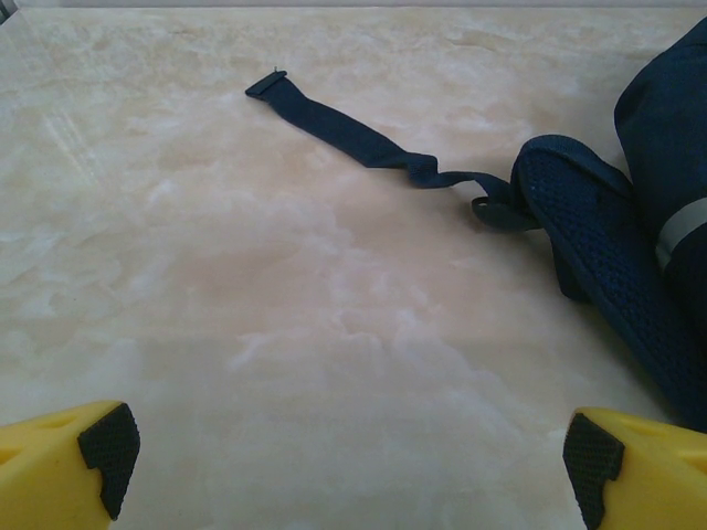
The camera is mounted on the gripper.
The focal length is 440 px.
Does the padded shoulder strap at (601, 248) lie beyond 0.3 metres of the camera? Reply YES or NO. NO.
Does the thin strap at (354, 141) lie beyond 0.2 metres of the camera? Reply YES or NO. YES.
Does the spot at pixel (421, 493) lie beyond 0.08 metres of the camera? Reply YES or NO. YES.
